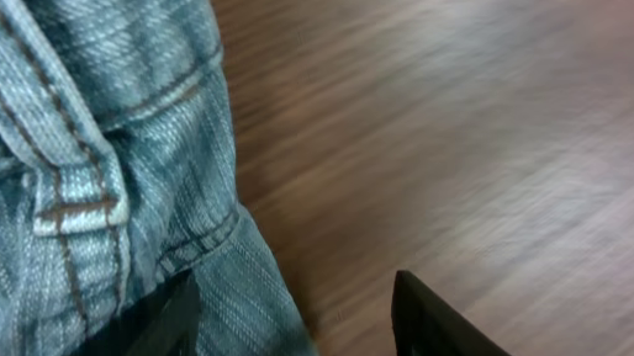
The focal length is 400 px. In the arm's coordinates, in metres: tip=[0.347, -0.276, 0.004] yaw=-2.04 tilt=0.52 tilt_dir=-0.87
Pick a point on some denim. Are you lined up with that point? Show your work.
Denim: pixel (70, 202)
Spot straight below the gripper: (281, 270)
Error right in the image ≈ -0.054 m
Error up in the image ≈ 0.020 m
Image right, in the arm's axes = (cos(yaw), sin(yaw)) = (cos(-2.04), sin(-2.04)) = (-0.452, -0.892)
Image up, in the arm's axes = (-sin(yaw), cos(yaw)) = (0.892, -0.452)
Move = error right × image right + error up × image up = -0.054 × (-0.452, -0.892) + 0.020 × (0.892, -0.452) = (0.042, 0.039) m
Goal = tip + move = (0.347, -0.276) + (0.042, 0.039) = (0.389, -0.237) m
Distance to move = √(0.042² + 0.039²) = 0.057 m
Lined up (within 0.02 m)? 0.057 ≥ 0.02, so no
